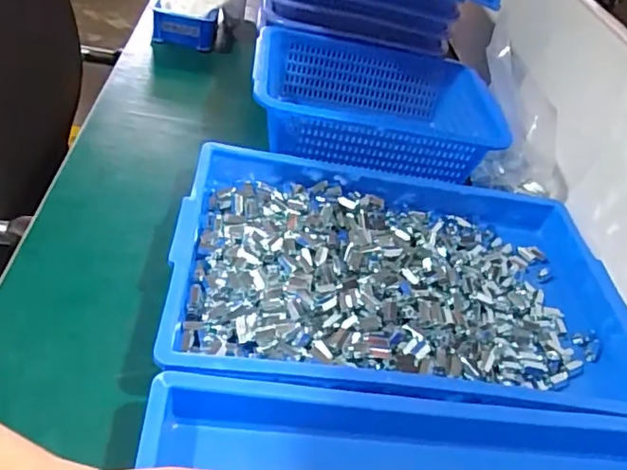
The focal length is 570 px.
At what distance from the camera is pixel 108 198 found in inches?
22.81

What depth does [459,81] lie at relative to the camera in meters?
0.794

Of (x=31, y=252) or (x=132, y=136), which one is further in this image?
(x=132, y=136)

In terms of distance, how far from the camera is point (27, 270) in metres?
0.491

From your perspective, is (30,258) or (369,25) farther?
(369,25)

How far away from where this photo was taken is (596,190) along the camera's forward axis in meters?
0.626

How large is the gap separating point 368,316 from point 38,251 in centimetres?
29.8

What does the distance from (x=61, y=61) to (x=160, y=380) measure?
869mm

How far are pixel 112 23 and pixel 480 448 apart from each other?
2.608 meters

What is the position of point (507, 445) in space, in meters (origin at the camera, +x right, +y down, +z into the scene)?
(0.152, 0.165, 0.448)

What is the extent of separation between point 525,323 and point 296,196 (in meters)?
0.259

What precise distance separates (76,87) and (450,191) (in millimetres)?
779

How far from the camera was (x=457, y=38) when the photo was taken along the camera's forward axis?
3.608ft

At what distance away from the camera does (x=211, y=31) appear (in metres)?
0.895

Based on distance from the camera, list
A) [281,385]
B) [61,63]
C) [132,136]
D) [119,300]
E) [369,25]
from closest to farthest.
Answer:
[281,385], [119,300], [132,136], [369,25], [61,63]

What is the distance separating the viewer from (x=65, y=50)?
1053 millimetres

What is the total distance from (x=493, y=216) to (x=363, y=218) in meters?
0.180

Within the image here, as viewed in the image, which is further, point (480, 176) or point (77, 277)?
point (480, 176)

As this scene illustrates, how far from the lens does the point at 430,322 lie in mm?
513

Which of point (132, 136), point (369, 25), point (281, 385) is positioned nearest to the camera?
point (281, 385)

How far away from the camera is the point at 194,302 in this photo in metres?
0.476

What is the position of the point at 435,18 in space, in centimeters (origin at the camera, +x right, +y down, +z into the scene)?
(16.2, -28.7, 75.7)

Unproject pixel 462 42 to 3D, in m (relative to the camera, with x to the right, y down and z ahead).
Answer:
(0.288, -0.373, 1.106)
